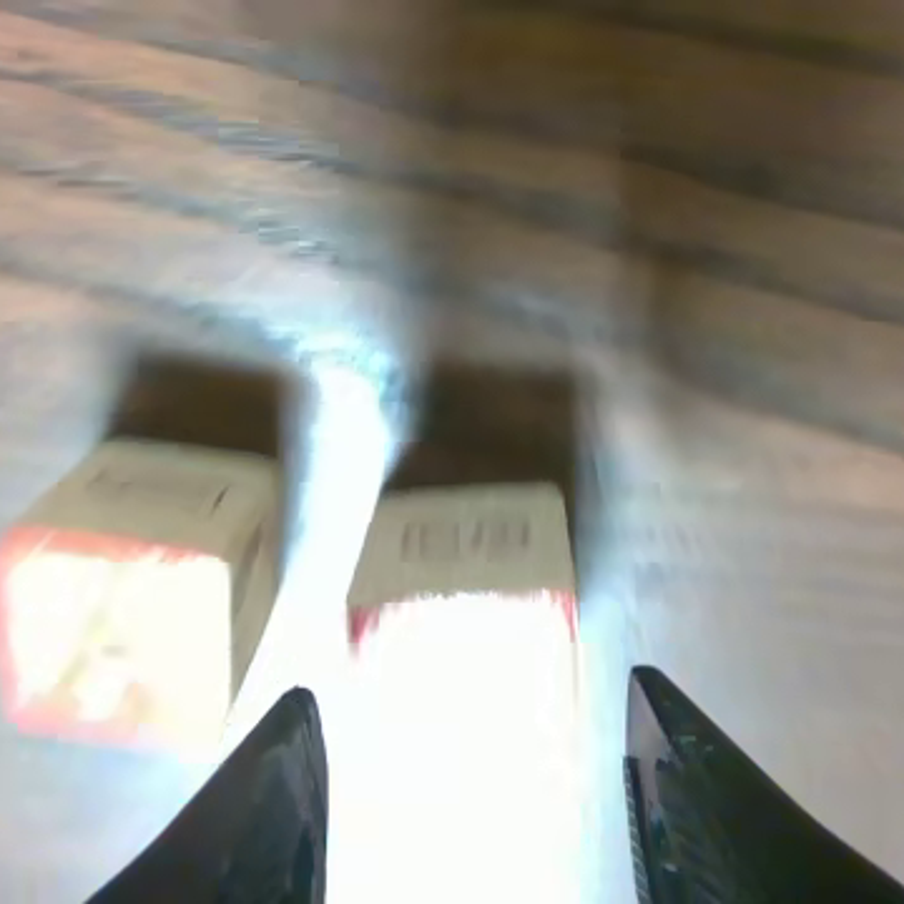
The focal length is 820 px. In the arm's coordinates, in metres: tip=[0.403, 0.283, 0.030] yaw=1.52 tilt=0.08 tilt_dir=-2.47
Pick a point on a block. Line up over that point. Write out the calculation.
Block: at (134, 563)
Spot straight below the gripper: (453, 701)
Error right in the image ≈ -0.040 m
Error up in the image ≈ 0.017 m
Image right, in the arm's axes = (cos(yaw), sin(yaw)) = (cos(1.52), sin(1.52)) = (0.051, 0.999)
Image up, in the arm's axes = (-sin(yaw), cos(yaw)) = (-0.999, 0.051)
Move = error right × image right + error up × image up = -0.040 × (0.051, 0.999) + 0.017 × (-0.999, 0.051) = (-0.019, -0.039) m
Goal = tip + move = (0.403, 0.283) + (-0.019, -0.039) = (0.384, 0.244) m
Length of the move = √((-0.019)² + (-0.039)²) = 0.043 m
Lined up before the move (within 0.02 m)? 0.043 ≥ 0.02, so no
